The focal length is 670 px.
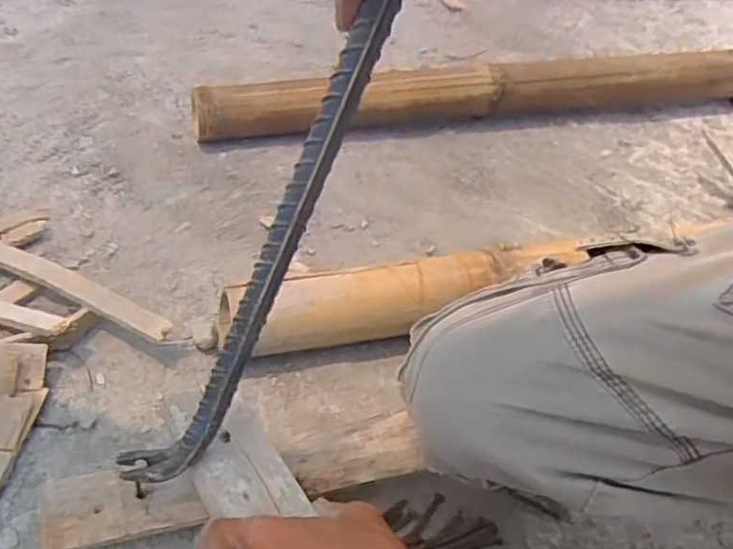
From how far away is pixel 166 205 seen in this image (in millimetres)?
722

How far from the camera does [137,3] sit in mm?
1047

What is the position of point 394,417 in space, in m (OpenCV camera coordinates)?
(0.020, 0.114, 0.532)

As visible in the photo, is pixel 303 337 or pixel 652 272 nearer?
pixel 652 272

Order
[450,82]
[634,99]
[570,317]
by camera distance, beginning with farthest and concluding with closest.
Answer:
[634,99]
[450,82]
[570,317]

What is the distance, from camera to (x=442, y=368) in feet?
1.29

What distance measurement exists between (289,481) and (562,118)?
2.279 ft

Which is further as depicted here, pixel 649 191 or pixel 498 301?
pixel 649 191

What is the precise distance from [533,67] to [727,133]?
0.31m

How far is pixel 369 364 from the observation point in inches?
24.08

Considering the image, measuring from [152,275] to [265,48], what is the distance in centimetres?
47.7

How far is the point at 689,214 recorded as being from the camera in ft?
2.81

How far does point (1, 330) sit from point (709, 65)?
954 mm

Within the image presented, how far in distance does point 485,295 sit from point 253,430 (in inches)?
7.12

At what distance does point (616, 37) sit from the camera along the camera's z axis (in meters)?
1.18

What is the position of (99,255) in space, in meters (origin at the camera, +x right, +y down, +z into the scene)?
(-0.274, -0.020, 0.653)

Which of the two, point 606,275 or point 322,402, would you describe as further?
point 322,402

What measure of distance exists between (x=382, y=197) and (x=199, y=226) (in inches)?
8.23

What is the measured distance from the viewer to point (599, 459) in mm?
368

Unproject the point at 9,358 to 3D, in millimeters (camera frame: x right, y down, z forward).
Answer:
(-295, 70, 513)

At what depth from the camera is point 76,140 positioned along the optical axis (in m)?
0.78

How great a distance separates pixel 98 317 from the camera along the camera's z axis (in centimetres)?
57.3

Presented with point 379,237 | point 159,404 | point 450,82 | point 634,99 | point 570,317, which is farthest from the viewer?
point 634,99
